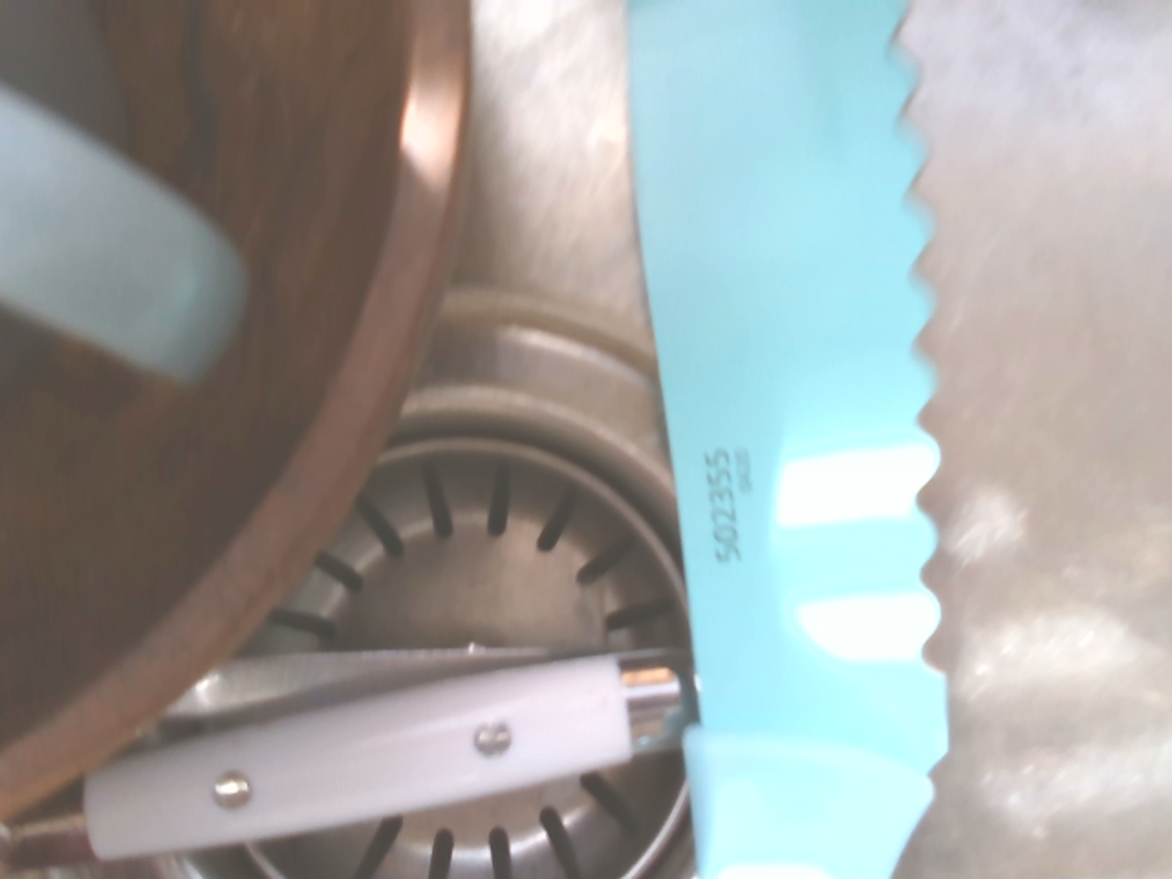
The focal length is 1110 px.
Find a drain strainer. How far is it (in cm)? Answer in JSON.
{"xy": [513, 533], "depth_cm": 19.0}
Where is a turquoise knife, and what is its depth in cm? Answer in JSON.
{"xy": [790, 367], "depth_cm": 18.0}
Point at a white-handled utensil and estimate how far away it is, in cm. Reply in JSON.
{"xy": [385, 751], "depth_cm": 15.9}
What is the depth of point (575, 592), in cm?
18.9
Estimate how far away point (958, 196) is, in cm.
17.8
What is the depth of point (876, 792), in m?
0.173
